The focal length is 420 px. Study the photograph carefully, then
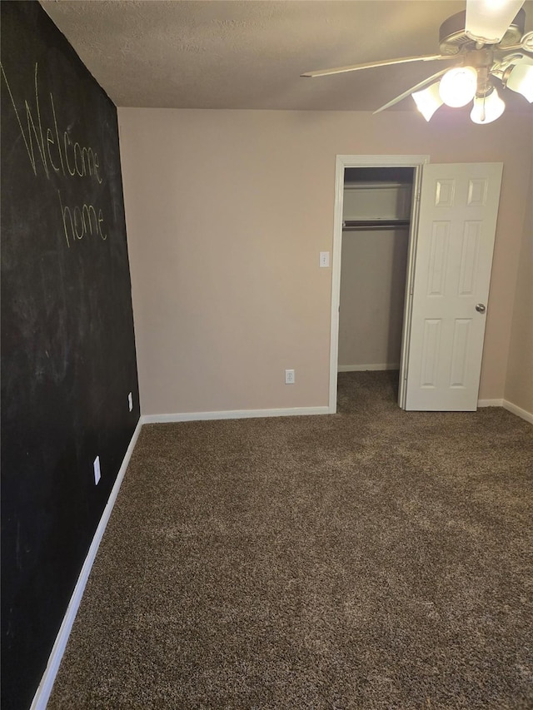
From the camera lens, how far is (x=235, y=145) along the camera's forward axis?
3139 mm

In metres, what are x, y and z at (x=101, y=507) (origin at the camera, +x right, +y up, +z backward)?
(-0.87, -0.80, -2.21)

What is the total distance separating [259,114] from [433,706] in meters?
3.45

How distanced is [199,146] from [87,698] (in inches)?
126

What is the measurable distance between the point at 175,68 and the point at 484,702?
310 centimetres

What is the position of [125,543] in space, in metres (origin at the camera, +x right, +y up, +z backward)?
(-0.71, -0.96, -2.11)

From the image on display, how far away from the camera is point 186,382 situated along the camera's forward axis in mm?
3531

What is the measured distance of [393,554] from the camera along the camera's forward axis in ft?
6.57

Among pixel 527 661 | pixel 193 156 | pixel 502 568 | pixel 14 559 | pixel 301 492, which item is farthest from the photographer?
pixel 193 156

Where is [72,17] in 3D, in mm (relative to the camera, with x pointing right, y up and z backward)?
(-804, 1404, -1733)

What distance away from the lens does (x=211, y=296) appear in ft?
11.1

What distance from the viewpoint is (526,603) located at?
172 centimetres

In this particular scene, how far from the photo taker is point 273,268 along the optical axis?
3.37 m

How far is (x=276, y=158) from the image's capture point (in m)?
3.19

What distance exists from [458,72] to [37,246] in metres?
1.66

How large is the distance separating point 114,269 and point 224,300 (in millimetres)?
927

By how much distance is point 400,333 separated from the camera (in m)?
4.87

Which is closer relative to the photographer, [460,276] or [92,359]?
[92,359]

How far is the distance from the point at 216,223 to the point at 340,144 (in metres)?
1.13

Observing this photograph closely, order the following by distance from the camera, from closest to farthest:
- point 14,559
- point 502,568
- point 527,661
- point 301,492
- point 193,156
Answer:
point 14,559 → point 527,661 → point 502,568 → point 301,492 → point 193,156

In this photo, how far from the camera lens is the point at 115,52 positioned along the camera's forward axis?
207 centimetres

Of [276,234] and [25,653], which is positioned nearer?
[25,653]

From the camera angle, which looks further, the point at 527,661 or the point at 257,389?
the point at 257,389
